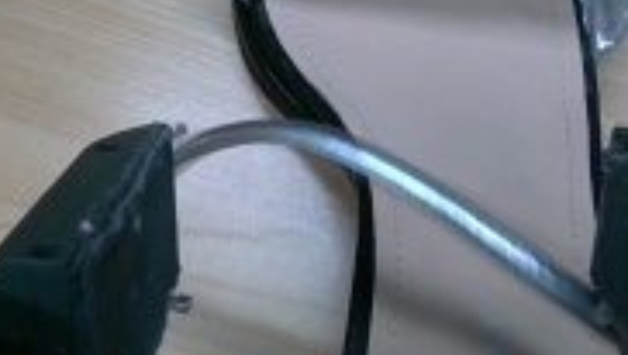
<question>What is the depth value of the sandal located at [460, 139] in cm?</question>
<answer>16.2</answer>
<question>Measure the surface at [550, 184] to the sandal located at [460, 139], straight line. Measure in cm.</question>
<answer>2.1</answer>
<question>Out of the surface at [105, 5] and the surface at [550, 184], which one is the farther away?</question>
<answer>surface at [105, 5]</answer>
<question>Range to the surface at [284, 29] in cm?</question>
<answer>17.8</answer>
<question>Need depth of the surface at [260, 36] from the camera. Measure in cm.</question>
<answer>18.1</answer>
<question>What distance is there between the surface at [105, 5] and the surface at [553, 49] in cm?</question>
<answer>11.5</answer>
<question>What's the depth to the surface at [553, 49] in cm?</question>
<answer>17.2</answer>
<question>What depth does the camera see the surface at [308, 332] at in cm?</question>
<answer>16.7</answer>
